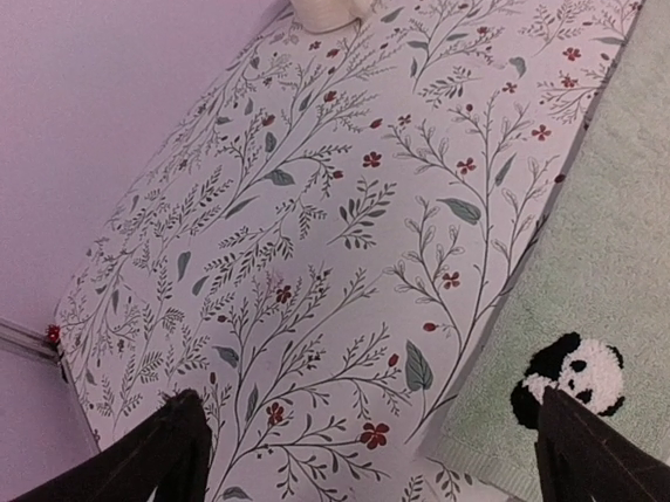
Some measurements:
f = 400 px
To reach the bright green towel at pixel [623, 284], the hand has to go right.
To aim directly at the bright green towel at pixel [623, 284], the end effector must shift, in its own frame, down.
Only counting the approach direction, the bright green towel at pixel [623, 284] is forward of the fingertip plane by 10cm.
